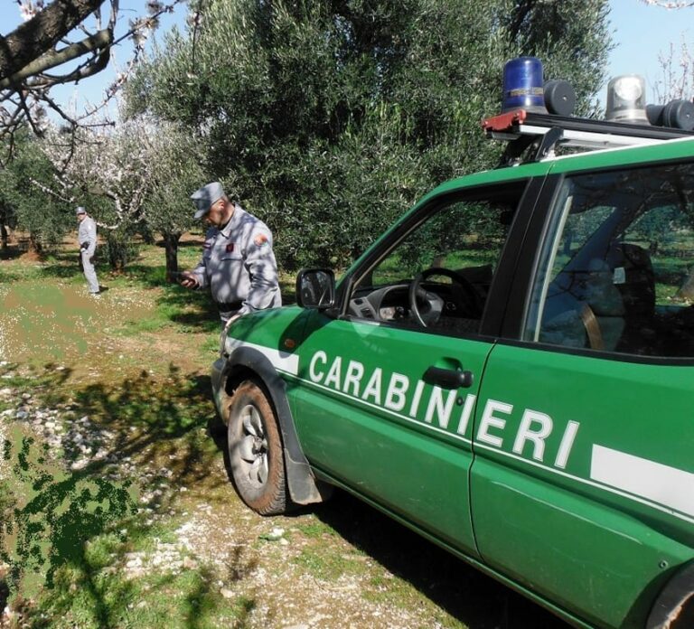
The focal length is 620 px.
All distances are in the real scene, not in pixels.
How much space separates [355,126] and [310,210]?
127cm

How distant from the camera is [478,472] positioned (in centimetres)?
225

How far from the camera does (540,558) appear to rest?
2068 mm

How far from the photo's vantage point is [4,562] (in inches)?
129

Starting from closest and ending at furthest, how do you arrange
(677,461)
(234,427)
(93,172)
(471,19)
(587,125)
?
(677,461), (587,125), (234,427), (471,19), (93,172)

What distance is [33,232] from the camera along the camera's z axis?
2244 cm

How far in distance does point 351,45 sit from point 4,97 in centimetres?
559

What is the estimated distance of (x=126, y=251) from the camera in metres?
18.8

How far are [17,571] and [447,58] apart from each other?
762 cm

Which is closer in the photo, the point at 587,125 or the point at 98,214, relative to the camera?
the point at 587,125

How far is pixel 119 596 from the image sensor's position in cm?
299

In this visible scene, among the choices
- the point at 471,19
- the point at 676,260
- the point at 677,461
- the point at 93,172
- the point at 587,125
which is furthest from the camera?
the point at 93,172

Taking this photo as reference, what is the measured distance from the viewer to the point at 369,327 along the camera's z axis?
114 inches

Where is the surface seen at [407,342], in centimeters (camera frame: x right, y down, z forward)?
(25, 12, 262)

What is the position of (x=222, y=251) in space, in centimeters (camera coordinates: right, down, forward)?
(-99, -50, 492)

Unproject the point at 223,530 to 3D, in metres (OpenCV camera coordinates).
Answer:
(-0.73, 1.28, 3.66)

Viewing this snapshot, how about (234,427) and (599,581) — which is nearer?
(599,581)

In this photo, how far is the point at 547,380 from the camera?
2041 mm

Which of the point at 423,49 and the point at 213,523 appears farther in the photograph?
the point at 423,49

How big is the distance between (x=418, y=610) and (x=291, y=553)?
0.81m

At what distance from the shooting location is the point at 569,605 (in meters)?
2.03

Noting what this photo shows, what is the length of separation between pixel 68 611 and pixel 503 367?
2314 mm

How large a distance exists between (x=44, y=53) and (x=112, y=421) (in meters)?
3.35
